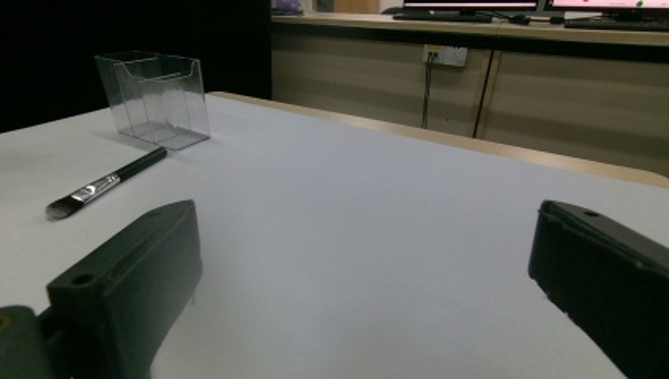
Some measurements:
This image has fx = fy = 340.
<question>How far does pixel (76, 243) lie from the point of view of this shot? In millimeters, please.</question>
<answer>Around 268 millimeters</answer>
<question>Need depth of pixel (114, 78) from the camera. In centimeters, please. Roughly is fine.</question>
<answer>Around 42 centimeters</answer>
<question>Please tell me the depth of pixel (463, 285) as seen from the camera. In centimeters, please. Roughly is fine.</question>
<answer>Around 23 centimeters</answer>
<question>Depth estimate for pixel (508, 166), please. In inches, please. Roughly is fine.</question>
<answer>Around 16 inches</answer>
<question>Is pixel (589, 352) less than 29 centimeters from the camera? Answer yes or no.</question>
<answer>Yes</answer>
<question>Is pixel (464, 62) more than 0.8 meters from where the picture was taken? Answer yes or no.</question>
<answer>Yes</answer>
